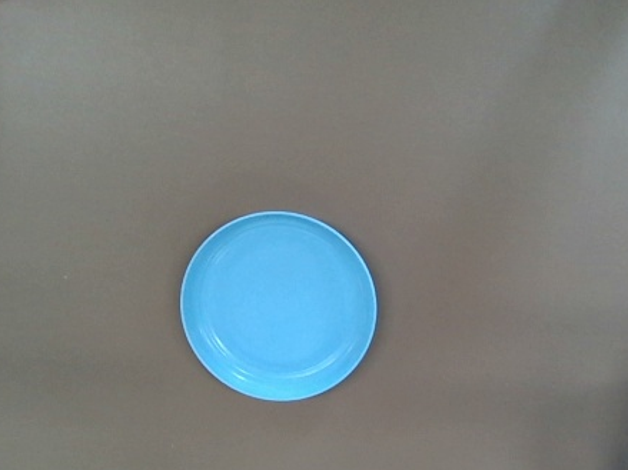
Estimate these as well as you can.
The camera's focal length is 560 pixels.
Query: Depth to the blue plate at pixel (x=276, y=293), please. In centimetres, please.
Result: 57.5 centimetres.
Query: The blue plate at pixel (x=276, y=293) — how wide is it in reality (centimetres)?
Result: 20.0 centimetres.
